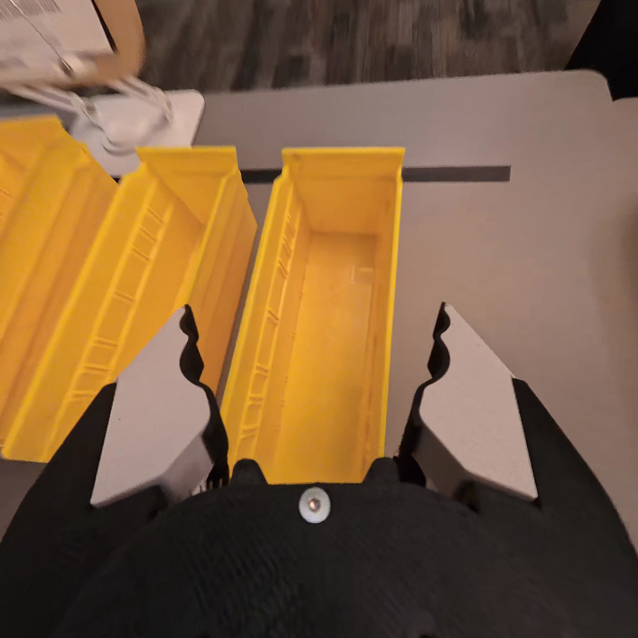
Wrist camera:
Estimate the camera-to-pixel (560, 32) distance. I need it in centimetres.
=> 131.7
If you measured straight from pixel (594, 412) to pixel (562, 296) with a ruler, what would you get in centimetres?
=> 10.9
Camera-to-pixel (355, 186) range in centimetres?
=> 25.7
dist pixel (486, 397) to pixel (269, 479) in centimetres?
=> 23.5
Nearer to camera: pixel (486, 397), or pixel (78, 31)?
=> pixel (486, 397)
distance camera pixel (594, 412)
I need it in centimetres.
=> 23.3
